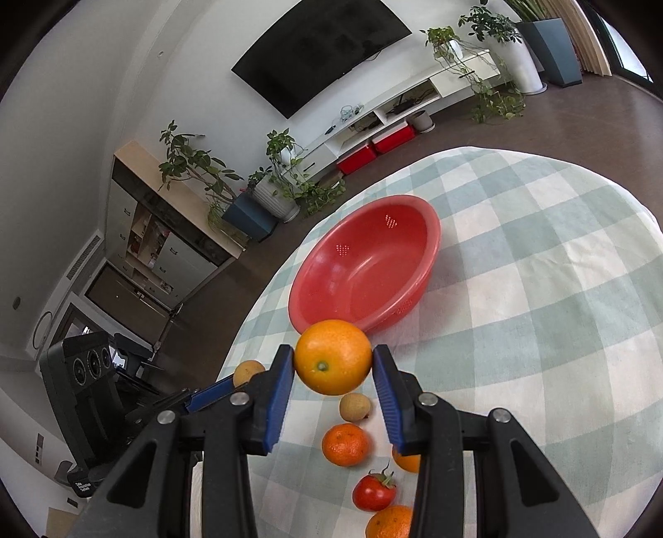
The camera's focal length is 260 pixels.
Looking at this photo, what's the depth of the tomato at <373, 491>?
~13.6 centimetres
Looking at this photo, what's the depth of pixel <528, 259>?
~18.0 centimetres
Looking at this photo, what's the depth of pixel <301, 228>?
~215.1 centimetres
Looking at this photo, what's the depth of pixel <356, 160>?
~199.2 centimetres
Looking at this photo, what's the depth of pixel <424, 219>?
~23.3 centimetres
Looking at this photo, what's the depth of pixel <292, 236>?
~218.3 centimetres
